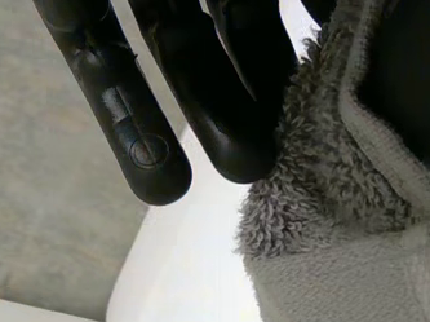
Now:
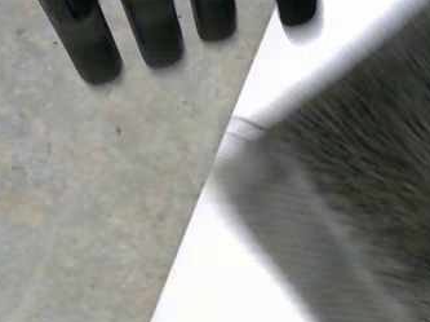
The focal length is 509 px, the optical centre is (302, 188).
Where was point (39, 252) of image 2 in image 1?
[73, 151]
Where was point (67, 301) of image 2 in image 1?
[92, 188]
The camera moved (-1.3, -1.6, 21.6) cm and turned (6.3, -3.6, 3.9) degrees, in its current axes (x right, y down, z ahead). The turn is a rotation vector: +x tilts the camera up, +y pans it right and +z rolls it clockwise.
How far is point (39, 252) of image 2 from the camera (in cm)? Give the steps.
Same point in image 1: (73, 151)
Lens distortion: small
With the camera's turn undone = (73, 151) rotated by (-6.3, 3.6, -3.9) degrees = (110, 221)
Shift in x = 110 - 39 = 71 px
Pixels from centre = 110 - 302 = -192 px
Depth = (focal length * move right - pixels from centre * move ahead) / shift = (509 * (-1.3) - (-192) * 21.6) / 71 = (-661.7 - (-4147.2)) / 71 = 3485.5 / 71 = 49.1 cm
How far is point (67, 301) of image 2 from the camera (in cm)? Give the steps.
Same point in image 1: (92, 188)
Lens distortion: small
With the camera's turn undone = (92, 188) rotated by (-6.3, 3.6, -3.9) degrees = (129, 257)
Shift in x = 129 - 67 = 62 px
Pixels from centre = 129 - 302 = -173 px
Depth = (focal length * move right - pixels from centre * move ahead) / shift = (509 * (-1.3) - (-173) * 21.6) / 62 = (-661.7 - (-3736.8)) / 62 = 3075.1 / 62 = 49.6 cm
